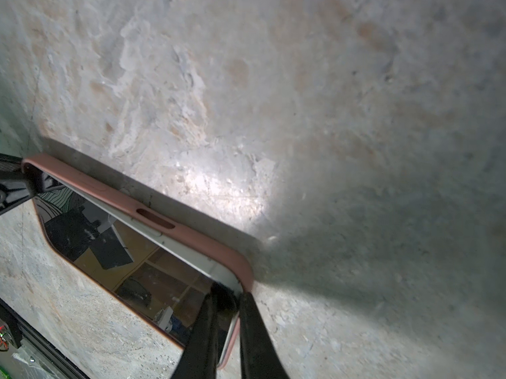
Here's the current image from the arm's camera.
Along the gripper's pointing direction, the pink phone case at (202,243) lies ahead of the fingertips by 0.6 inches.
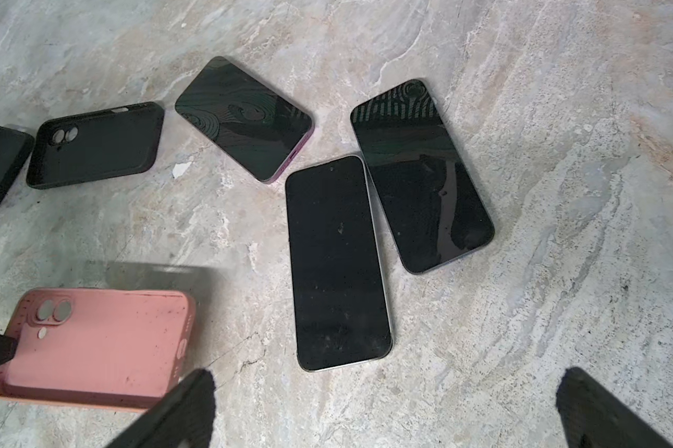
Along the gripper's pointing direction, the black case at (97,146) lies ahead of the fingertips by 11.5 inches.
